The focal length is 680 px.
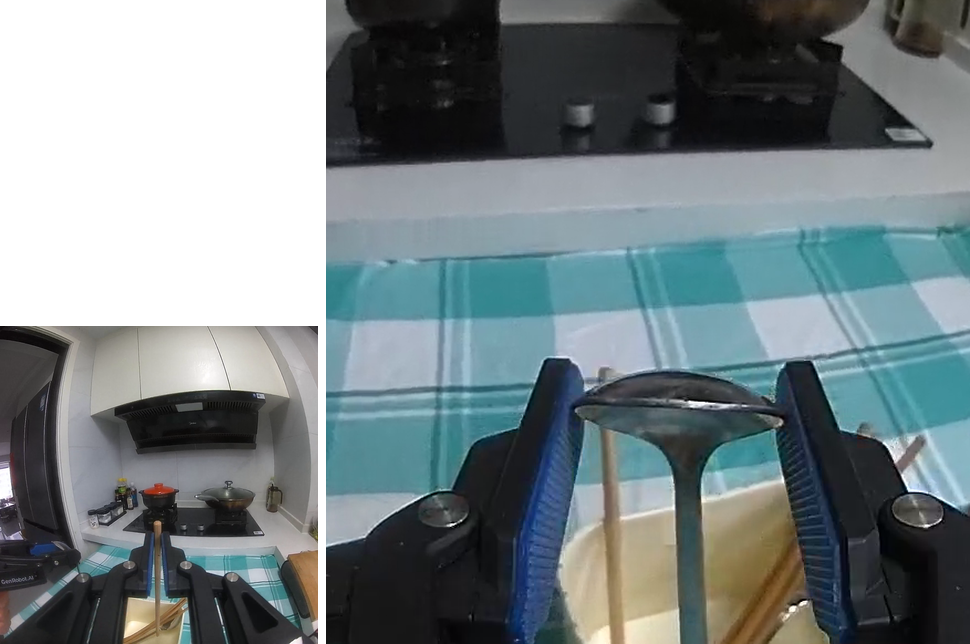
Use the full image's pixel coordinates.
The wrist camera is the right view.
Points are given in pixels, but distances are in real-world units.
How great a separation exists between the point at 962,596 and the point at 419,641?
0.190 feet

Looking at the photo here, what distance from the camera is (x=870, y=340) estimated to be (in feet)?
1.872

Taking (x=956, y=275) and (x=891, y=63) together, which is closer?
(x=956, y=275)

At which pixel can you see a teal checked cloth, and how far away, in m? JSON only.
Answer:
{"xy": [349, 361], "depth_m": 0.506}

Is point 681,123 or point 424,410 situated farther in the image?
point 681,123

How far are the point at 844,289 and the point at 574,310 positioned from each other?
250 millimetres

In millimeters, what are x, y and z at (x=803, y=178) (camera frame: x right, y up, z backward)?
(156, 141, -662)

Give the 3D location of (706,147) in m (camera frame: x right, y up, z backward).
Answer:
(0.061, 0.180, -0.692)

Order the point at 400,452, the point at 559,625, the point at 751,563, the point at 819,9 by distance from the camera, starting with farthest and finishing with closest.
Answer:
the point at 819,9 > the point at 400,452 > the point at 559,625 > the point at 751,563

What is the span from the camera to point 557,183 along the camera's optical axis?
62.5 cm

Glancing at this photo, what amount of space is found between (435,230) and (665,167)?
233 mm

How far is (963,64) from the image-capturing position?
0.978 meters

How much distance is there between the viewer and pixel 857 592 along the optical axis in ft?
0.240

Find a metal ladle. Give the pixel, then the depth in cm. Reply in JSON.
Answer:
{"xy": [678, 412], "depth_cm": 11.0}

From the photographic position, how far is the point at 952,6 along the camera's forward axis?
95.3cm

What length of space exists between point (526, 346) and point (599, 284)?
0.316ft

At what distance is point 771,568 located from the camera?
1.078ft

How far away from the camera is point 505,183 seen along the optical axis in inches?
24.32

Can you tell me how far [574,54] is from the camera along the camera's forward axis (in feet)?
2.831
